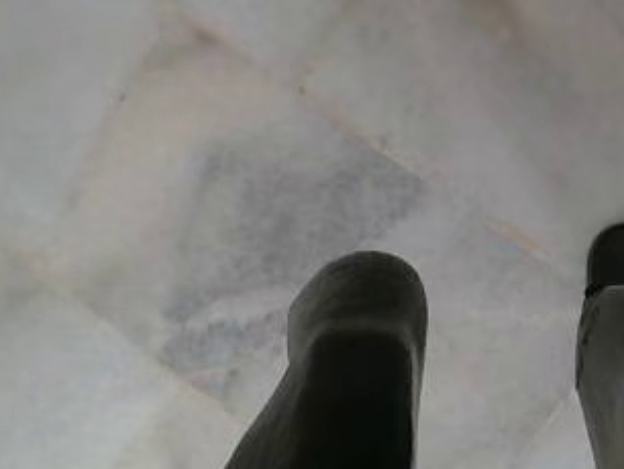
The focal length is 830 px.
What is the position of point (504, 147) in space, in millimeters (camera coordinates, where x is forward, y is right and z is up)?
(627, 149, 67)

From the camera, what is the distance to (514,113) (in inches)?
24.52

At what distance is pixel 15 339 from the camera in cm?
76.8

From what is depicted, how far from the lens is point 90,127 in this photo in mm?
730

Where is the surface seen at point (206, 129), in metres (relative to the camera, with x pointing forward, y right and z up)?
(0.698, -0.084, 0.086)

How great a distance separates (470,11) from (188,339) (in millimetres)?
355

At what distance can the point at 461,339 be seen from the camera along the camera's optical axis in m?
0.65

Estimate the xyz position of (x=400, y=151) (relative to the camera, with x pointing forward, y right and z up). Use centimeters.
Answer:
(65.2, 7.1, 6.5)

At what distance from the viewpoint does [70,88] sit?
2.407ft

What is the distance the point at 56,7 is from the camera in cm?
73.2

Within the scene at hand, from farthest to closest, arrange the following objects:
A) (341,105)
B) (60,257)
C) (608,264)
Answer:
(60,257)
(341,105)
(608,264)

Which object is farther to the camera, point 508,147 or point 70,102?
point 70,102

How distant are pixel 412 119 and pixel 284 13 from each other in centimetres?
13.6

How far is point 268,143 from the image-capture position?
2.243ft

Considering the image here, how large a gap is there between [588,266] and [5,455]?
0.54 m

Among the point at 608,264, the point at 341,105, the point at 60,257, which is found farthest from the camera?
the point at 60,257

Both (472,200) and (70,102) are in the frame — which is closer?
(472,200)

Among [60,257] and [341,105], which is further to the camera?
[60,257]

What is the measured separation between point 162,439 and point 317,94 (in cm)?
32.1

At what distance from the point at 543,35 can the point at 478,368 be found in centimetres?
26.3

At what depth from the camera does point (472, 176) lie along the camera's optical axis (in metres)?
0.64

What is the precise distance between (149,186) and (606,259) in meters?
0.38

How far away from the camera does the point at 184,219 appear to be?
27.98 inches
